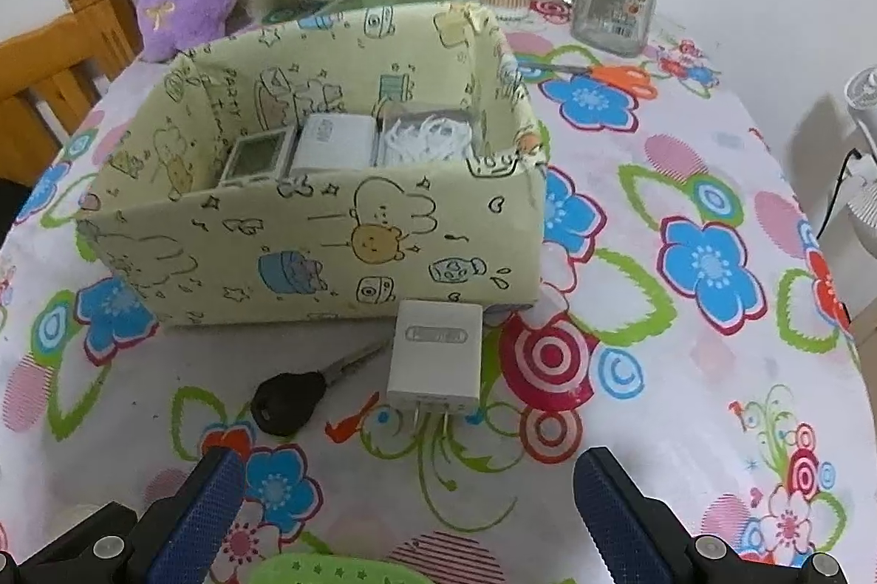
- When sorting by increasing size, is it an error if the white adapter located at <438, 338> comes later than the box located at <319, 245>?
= yes
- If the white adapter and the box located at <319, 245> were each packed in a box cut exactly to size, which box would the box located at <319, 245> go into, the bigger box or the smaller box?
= the bigger box
